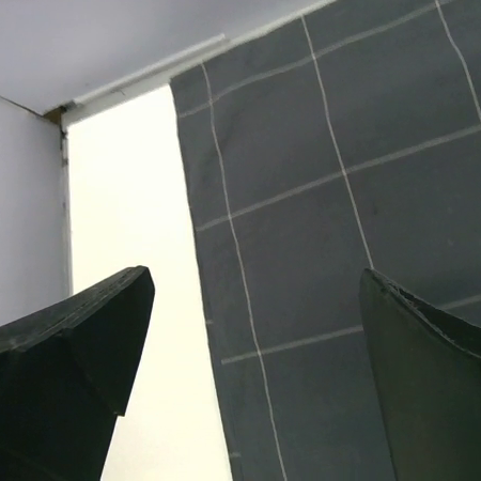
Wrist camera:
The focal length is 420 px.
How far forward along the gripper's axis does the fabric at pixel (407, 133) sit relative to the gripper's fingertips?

about 137 mm

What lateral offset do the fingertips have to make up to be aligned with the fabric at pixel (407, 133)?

96 mm right

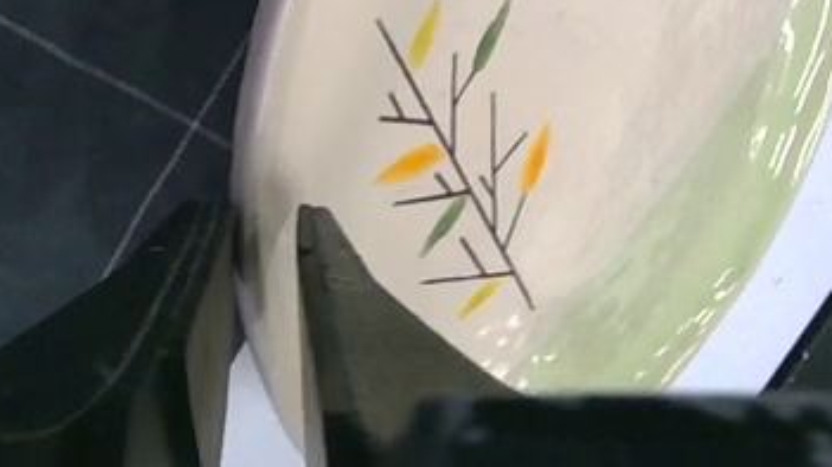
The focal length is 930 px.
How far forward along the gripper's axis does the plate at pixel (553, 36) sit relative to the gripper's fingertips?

about 56 mm

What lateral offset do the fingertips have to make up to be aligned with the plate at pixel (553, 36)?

59 mm right

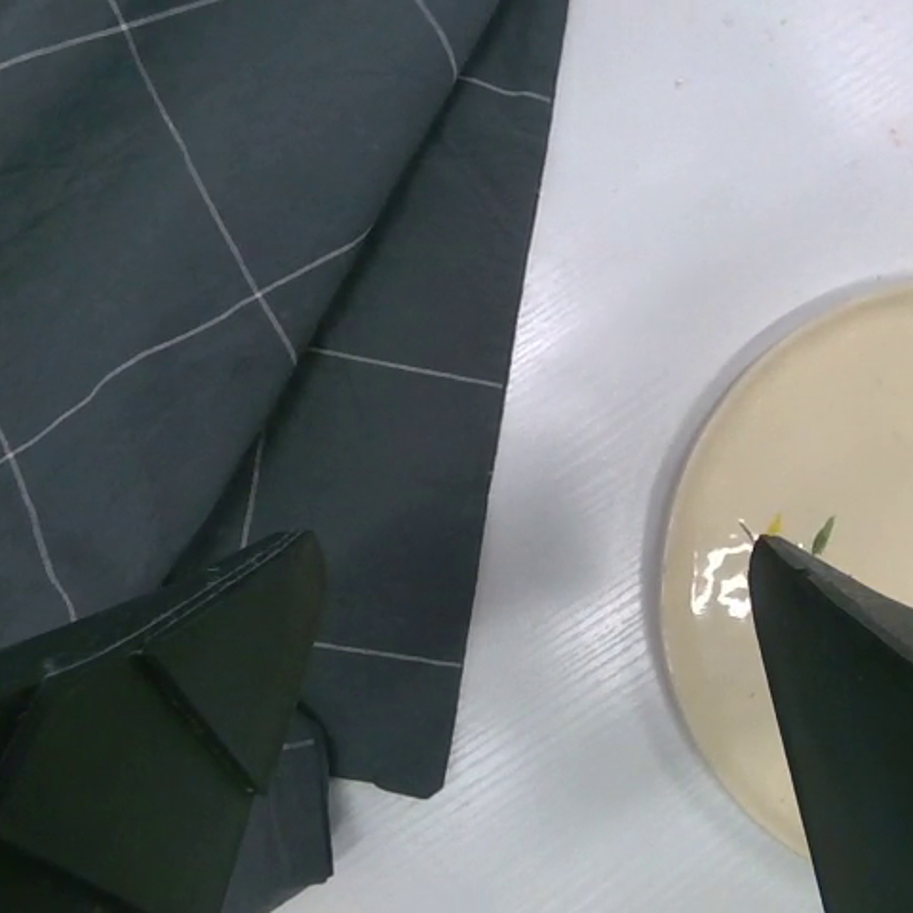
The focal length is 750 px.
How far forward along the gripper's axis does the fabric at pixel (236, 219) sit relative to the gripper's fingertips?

about 123 mm

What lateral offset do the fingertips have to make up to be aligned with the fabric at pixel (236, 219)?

97 mm left

